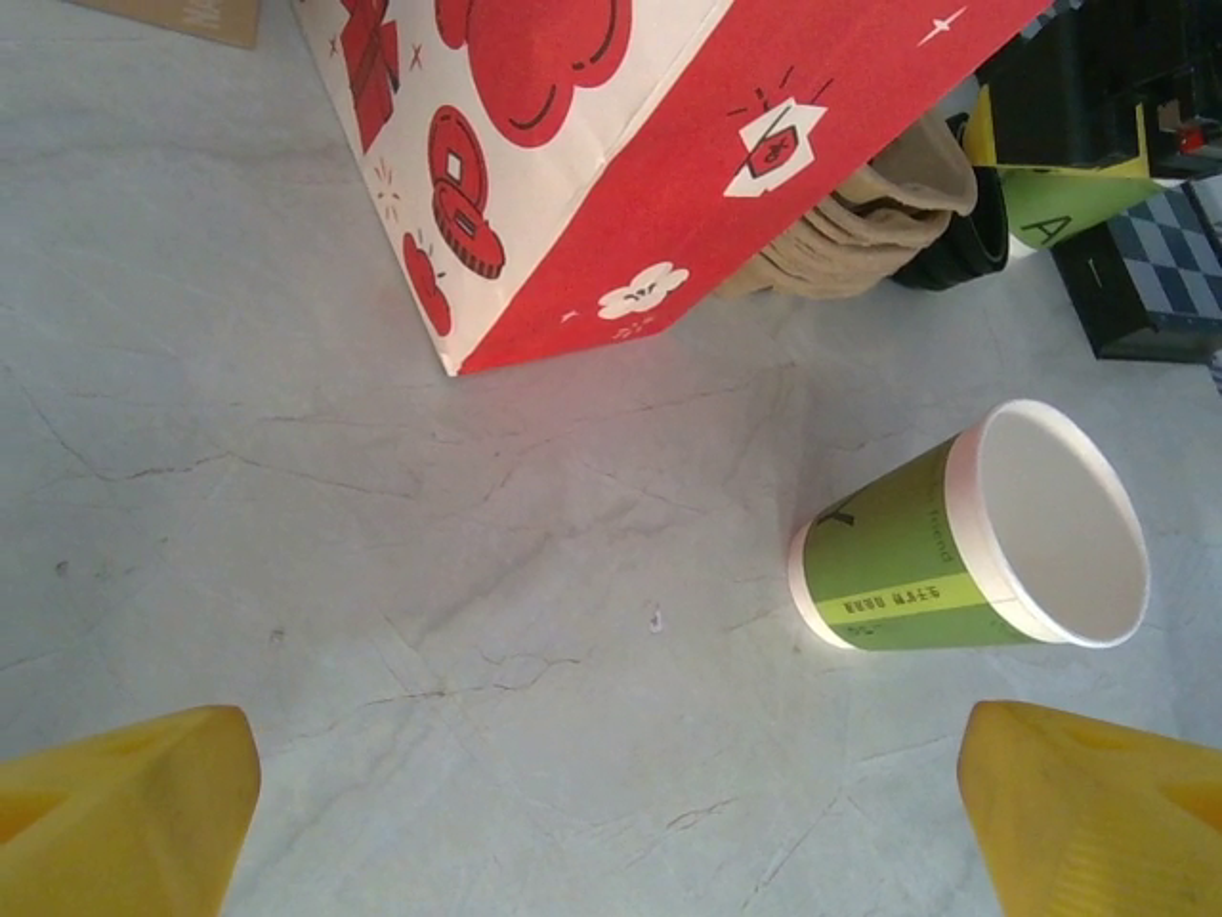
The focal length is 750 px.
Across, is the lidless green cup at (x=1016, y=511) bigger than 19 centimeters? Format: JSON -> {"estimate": false}
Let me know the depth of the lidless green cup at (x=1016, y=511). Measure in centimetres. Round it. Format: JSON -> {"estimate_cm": 30}
